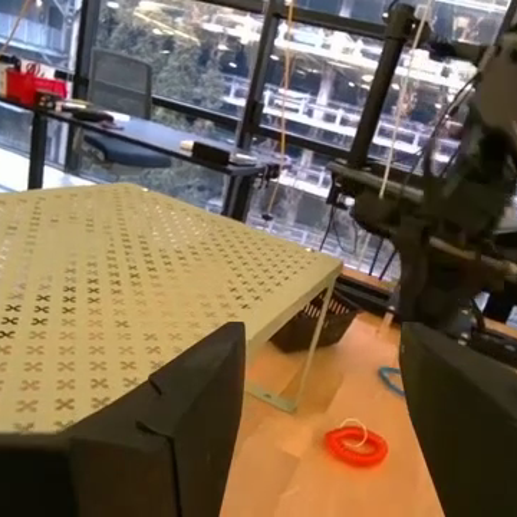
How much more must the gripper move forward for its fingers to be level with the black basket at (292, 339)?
Close to 38.1 centimeters.
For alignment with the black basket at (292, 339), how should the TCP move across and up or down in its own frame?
The gripper should go 0.4 centimeters to the right and 21.2 centimeters down.
